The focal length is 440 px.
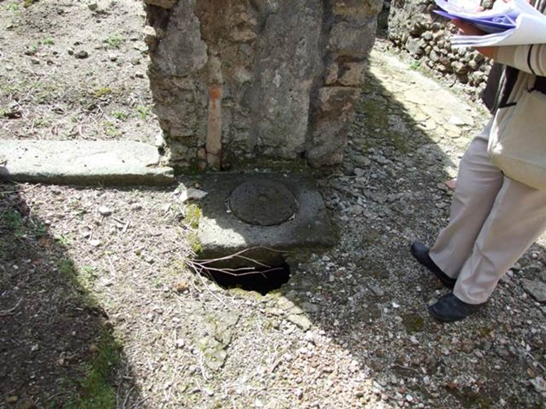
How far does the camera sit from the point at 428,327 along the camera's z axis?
2.34 m

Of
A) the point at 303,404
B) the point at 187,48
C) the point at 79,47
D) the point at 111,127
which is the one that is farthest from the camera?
the point at 79,47

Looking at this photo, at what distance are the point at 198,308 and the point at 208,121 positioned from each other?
48.6 inches

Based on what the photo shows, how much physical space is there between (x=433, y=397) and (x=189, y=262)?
1.44m

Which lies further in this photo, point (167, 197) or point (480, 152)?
point (167, 197)

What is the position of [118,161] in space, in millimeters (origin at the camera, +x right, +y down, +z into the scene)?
(-1053, -296, 2996)

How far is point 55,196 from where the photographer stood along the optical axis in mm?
2801

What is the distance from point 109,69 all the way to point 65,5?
143 cm

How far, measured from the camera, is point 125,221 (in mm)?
2711

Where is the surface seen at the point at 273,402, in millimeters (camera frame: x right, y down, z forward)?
(4, 891, 1971)

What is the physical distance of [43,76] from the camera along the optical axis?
384 cm

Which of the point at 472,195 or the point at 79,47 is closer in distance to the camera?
the point at 472,195

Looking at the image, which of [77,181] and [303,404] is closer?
[303,404]

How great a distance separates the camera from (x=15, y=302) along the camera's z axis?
85.8 inches

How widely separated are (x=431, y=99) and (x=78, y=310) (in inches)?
148

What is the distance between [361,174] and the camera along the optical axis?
130 inches

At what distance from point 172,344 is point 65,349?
48 centimetres

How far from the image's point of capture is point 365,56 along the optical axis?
2.75m

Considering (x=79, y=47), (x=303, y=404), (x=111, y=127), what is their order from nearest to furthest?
1. (x=303, y=404)
2. (x=111, y=127)
3. (x=79, y=47)

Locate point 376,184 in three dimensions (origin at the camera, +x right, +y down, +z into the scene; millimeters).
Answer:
(758, -147, 3227)

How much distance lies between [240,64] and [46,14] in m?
3.10

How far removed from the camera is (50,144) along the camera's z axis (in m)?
3.10

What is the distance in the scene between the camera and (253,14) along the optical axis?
2.53 meters
